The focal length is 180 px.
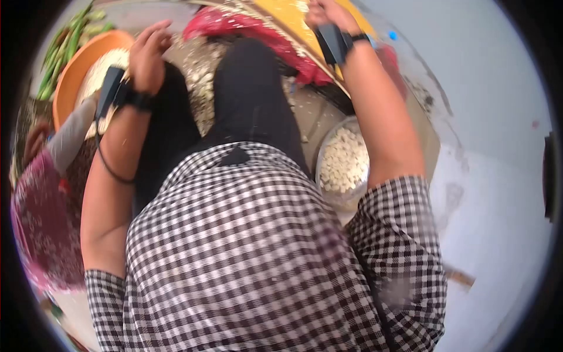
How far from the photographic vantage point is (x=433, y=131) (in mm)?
1594

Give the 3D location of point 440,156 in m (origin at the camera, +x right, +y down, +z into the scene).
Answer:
(2.179, -0.282, 1.719)

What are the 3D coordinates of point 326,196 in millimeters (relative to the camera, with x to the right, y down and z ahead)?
(274, 116, 1066)

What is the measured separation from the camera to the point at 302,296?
12.4 cm

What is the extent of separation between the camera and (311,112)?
34.61 inches

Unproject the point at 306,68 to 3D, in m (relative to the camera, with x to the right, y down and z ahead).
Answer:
(0.090, -0.387, 0.553)

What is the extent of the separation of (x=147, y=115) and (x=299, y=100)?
76.0cm

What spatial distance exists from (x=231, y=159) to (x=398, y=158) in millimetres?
248

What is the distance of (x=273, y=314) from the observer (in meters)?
0.110

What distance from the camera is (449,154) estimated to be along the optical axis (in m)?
1.585

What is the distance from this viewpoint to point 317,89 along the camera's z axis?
869 mm

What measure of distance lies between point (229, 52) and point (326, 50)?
0.830ft

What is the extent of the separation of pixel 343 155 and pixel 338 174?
125 mm

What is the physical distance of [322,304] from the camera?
11.3cm

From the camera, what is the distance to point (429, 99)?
3.700 feet

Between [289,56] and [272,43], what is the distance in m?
0.078

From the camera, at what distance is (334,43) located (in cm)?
19.1
